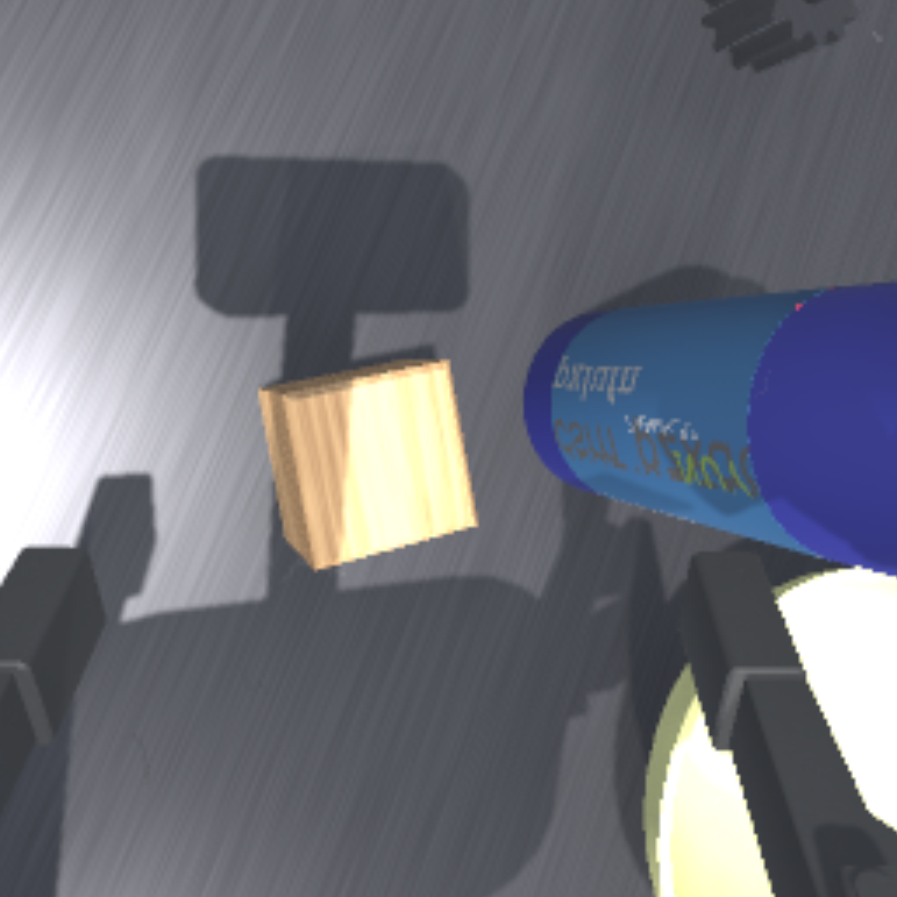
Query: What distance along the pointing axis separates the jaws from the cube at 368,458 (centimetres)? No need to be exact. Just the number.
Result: 3
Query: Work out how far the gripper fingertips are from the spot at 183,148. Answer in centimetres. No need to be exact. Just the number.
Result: 11
